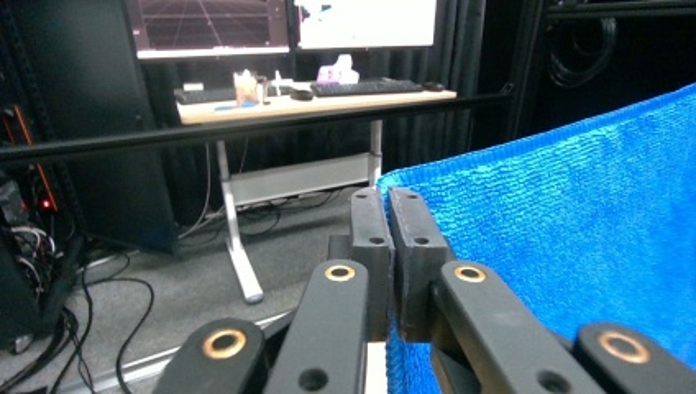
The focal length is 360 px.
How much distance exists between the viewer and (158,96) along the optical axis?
161.1 centimetres

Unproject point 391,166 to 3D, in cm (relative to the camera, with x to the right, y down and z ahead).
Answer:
(29.0, -20.8, 240.8)

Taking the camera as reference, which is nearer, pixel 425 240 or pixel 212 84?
pixel 425 240

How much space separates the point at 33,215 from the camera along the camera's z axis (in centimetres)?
143.5

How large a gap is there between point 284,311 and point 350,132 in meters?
1.163

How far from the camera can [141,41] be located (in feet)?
3.881

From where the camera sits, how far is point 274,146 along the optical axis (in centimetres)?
196.3

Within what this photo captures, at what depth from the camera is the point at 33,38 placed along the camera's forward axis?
49.53 inches

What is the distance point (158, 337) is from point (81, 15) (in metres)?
1.094

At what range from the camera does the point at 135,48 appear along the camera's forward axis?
3.667ft

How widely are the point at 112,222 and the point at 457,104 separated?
147.1 centimetres

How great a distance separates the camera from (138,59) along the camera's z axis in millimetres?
1133

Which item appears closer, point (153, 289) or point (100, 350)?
point (100, 350)

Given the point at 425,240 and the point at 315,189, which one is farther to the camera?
the point at 315,189

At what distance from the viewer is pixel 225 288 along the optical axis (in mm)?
1470

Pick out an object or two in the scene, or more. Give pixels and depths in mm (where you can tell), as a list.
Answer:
- cloth (576, 238)
- keyboard (366, 86): 1421 mm
- desk (314, 97): 1281 mm

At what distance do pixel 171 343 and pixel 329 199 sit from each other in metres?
1.201

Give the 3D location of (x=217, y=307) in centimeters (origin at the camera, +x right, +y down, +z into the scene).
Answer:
(-50.4, 42.5, 136.9)
